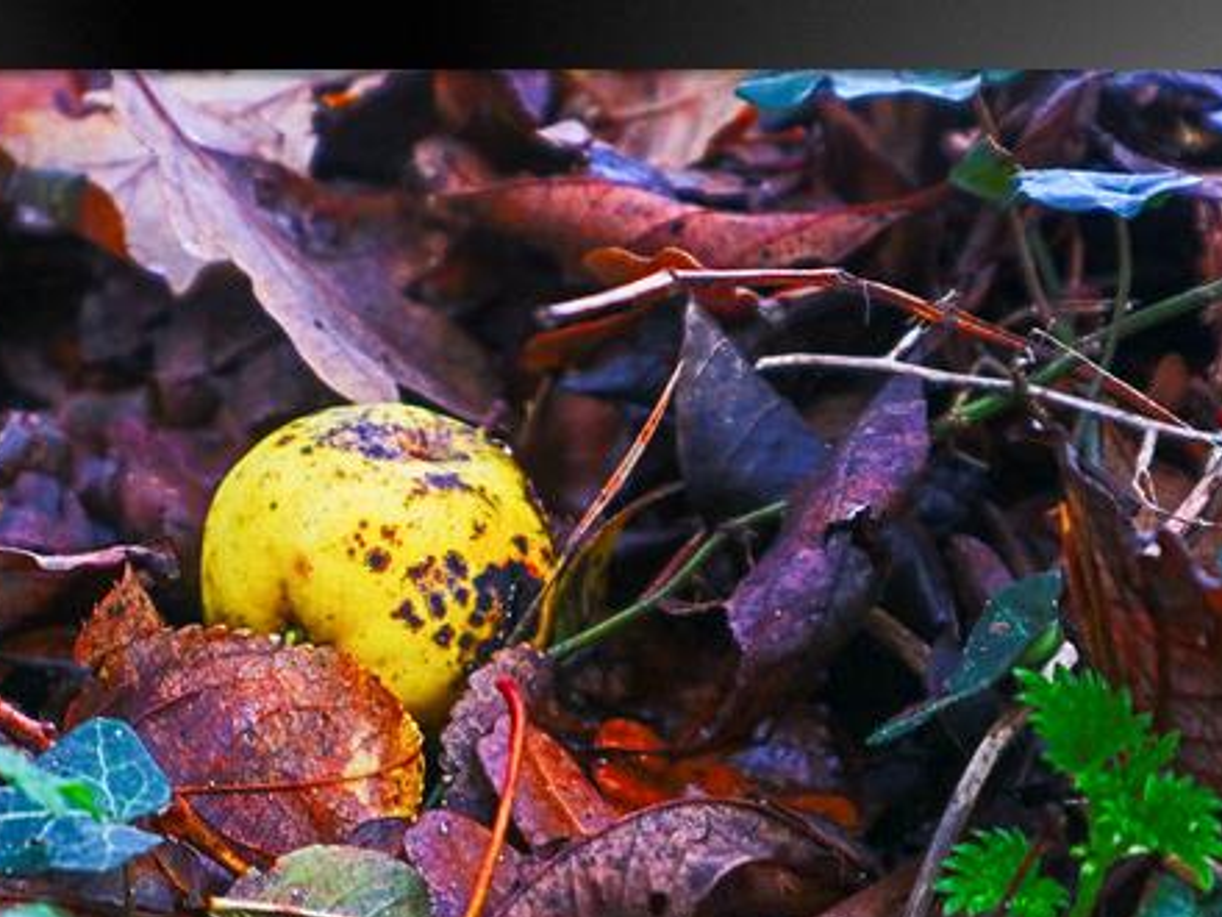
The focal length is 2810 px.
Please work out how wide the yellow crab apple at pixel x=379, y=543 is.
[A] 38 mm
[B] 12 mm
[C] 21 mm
A
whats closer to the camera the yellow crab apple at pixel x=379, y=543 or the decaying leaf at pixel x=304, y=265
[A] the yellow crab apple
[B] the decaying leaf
A
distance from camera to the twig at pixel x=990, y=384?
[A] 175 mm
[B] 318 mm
B
